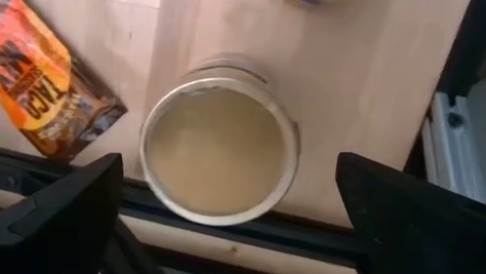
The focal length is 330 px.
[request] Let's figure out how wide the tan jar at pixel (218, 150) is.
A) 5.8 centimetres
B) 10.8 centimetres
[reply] A
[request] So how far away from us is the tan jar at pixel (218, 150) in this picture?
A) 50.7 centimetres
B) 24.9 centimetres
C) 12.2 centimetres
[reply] C
